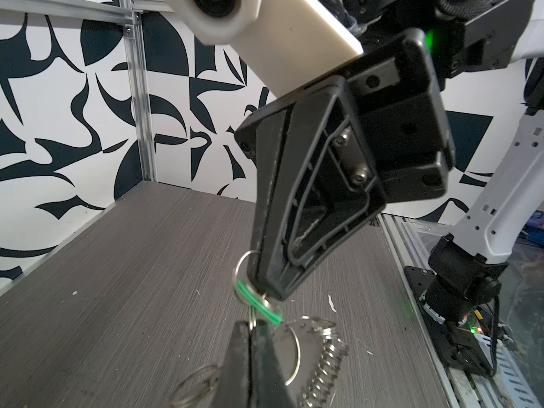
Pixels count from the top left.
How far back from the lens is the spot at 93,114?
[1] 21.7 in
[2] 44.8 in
1

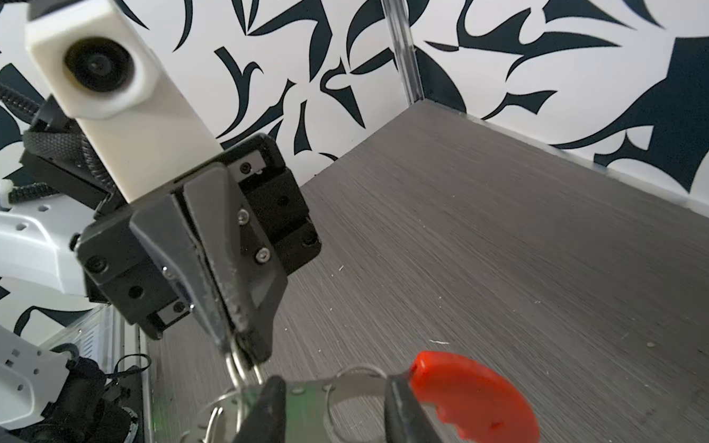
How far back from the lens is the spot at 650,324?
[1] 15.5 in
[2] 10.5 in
1

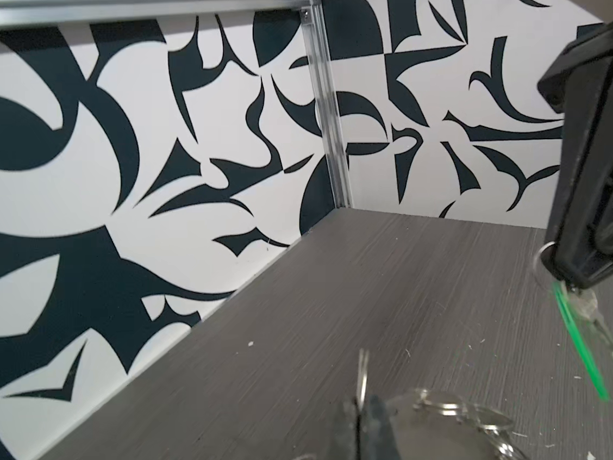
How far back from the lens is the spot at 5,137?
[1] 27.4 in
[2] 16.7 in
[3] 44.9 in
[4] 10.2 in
2

